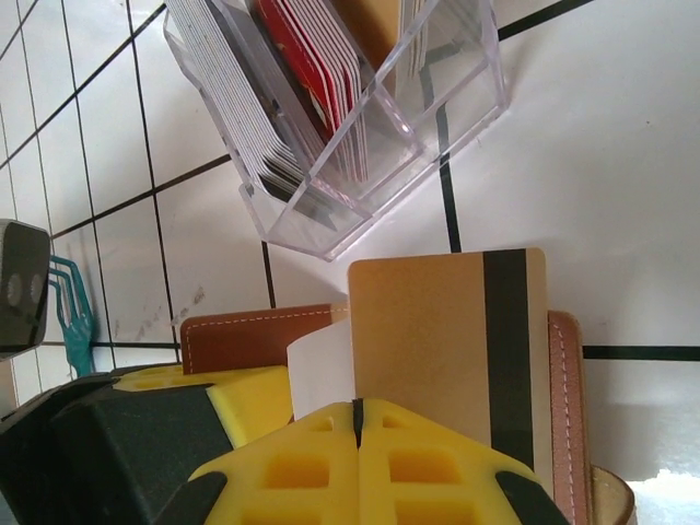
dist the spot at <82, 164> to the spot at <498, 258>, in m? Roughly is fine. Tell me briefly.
Roughly 0.35 m in a straight line.
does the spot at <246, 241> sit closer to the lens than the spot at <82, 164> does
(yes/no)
Yes
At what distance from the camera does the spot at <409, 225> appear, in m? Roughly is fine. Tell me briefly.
Depth: 0.16 m.
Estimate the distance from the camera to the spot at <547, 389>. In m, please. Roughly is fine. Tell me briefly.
I'd estimate 0.11 m.
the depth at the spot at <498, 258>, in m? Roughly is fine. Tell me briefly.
Roughly 0.11 m from the viewpoint.
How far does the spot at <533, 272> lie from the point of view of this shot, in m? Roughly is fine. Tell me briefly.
0.11 m or so.
